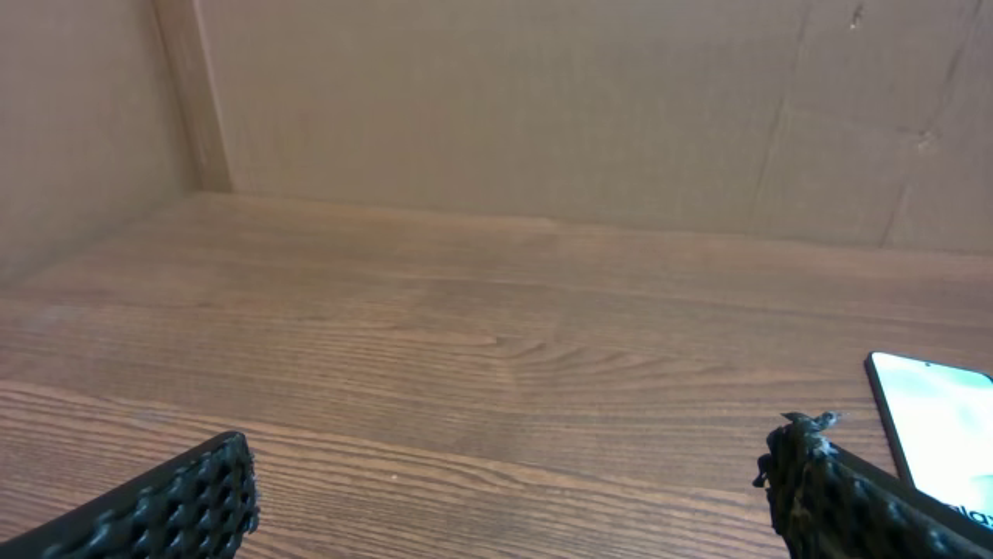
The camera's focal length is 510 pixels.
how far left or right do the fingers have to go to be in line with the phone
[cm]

right: 29.5

